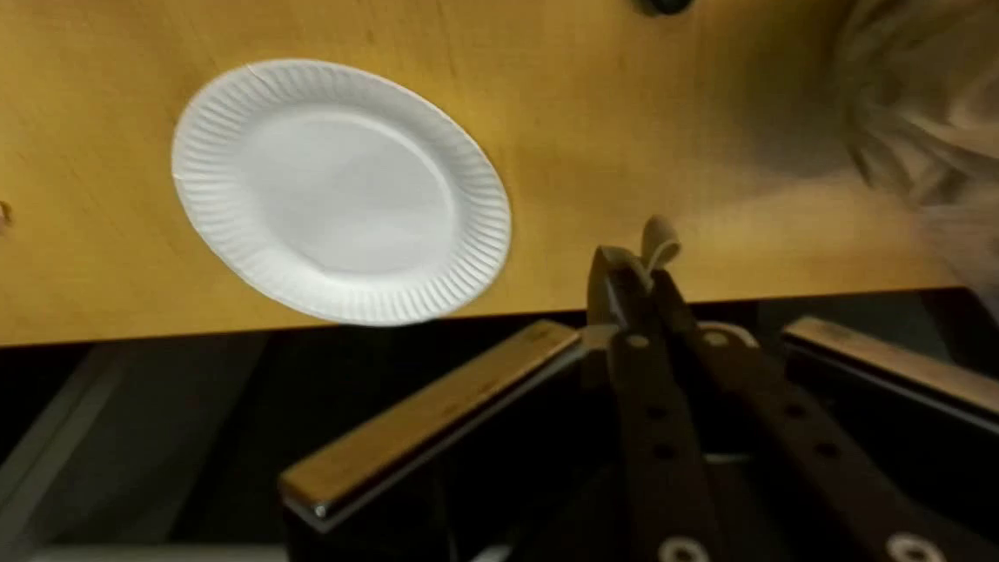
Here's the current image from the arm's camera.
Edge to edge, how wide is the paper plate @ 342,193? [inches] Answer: 8.7 inches, roughly.
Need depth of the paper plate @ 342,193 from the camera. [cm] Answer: 43.0 centimetres or so.
